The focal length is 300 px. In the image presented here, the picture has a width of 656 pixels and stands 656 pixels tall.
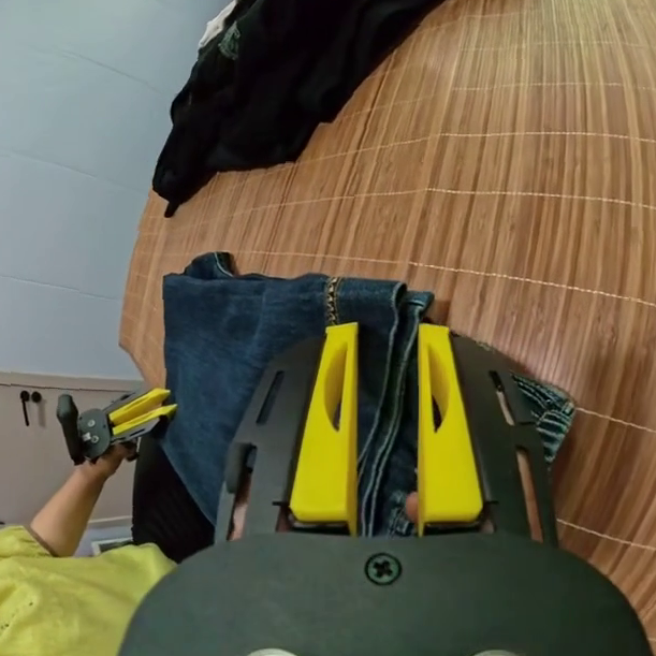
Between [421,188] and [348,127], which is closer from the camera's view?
[421,188]

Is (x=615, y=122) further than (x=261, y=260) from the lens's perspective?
No

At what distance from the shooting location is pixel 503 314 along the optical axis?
0.518ft

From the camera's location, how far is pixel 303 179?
0.320 m

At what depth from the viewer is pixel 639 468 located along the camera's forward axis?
0.090 meters

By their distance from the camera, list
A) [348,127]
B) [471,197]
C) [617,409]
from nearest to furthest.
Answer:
[617,409], [471,197], [348,127]

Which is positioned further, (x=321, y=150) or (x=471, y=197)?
(x=321, y=150)

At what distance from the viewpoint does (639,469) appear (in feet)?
0.295

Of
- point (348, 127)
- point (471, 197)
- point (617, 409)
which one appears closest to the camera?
point (617, 409)

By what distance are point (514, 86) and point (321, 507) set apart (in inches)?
11.78

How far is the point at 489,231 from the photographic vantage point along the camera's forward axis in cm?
17.3

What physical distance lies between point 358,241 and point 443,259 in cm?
8.2

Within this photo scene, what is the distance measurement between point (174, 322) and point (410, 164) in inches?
14.92

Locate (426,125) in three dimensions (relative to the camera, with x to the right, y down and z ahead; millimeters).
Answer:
(79, -180, 219)

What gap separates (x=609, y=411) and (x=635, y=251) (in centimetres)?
9.5

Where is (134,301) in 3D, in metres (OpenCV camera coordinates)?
(-0.593, -0.085, 0.827)

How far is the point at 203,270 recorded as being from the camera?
36.9 cm

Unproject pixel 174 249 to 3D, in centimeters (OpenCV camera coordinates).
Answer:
(-34.1, -17.0, 61.3)

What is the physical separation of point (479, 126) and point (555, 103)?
6.5 centimetres

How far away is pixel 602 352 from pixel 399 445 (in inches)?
5.01

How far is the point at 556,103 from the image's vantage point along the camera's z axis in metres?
0.142

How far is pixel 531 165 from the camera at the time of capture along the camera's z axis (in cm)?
15.6

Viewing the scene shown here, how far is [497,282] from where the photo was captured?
16.4 cm
